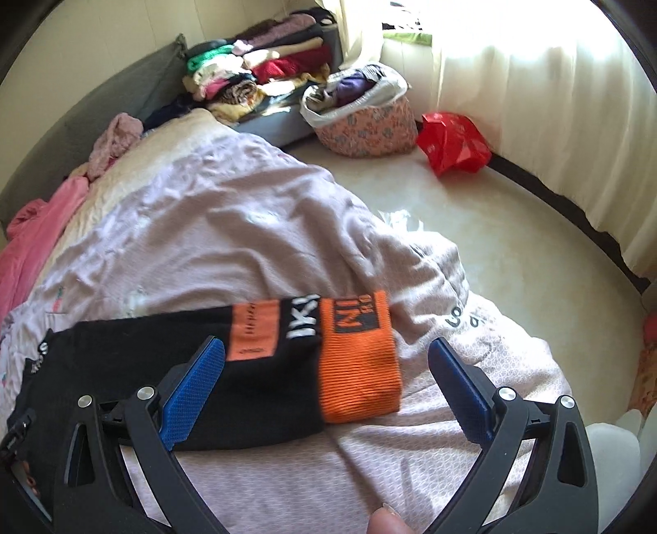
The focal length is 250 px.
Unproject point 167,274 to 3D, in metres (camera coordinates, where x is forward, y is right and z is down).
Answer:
(0.245, -0.180, 0.005)

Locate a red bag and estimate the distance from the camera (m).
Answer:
[452, 139], 0.893 m

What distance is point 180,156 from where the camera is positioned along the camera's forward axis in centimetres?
57.0

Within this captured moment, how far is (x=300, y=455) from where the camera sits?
5.05 inches

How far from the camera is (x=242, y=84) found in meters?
1.058

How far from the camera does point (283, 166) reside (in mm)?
301

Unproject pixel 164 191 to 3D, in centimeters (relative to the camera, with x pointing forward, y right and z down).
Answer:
(36.1, -28.4, -13.8)

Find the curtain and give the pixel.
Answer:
(534, 102)

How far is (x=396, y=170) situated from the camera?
111.9 centimetres

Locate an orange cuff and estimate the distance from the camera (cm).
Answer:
(356, 370), 14.0 cm

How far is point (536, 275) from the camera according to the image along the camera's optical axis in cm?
67.6

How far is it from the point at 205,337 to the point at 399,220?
0.870 m

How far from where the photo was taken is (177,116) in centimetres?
113.5

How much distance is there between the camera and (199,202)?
0.959ft

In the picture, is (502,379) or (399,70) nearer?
(502,379)

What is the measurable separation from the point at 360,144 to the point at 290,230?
112.2 cm

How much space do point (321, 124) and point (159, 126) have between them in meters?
1.049

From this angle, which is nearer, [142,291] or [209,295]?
[209,295]

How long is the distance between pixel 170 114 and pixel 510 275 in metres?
1.992

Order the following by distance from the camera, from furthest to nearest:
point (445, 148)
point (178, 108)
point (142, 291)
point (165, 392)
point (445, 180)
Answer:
point (178, 108) > point (445, 180) > point (445, 148) > point (142, 291) > point (165, 392)

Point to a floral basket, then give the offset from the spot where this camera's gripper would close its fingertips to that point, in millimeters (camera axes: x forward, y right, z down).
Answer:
(362, 119), offset (905, 168, -748)
